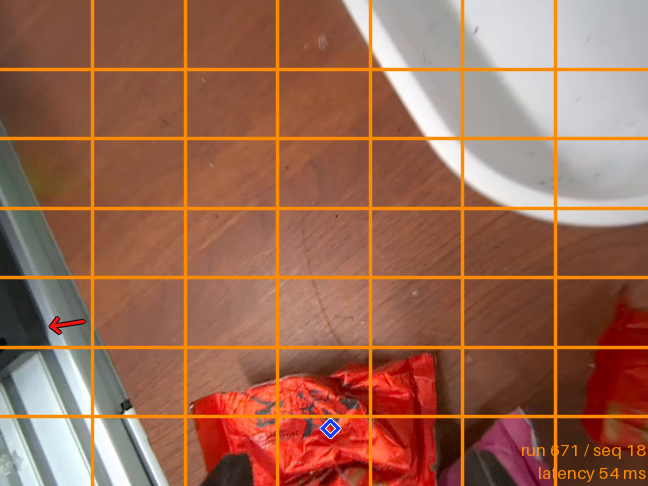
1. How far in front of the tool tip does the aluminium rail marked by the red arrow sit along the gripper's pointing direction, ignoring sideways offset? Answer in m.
Approximately 0.108 meters.
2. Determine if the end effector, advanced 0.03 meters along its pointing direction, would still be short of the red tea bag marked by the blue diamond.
Yes.
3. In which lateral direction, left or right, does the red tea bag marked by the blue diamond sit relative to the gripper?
Left.
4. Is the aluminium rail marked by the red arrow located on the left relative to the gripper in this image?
Yes.
